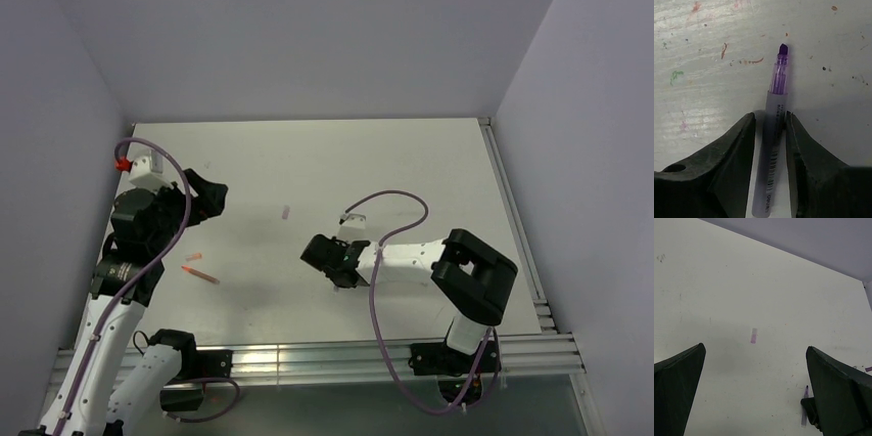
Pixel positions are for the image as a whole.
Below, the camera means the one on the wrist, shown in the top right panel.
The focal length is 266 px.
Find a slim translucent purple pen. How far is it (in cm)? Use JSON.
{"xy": [775, 97], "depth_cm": 14.2}
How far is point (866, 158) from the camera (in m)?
0.152
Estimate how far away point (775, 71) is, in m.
0.142
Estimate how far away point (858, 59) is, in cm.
14.1
